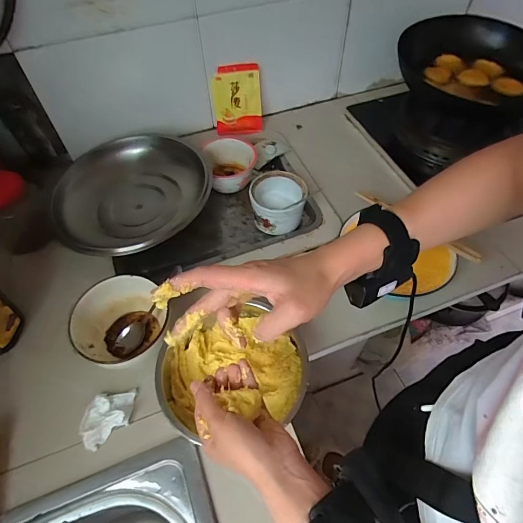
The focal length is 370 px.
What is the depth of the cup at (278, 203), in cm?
69.0
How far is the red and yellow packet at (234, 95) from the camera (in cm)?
83.3
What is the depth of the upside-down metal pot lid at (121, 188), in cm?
71.3
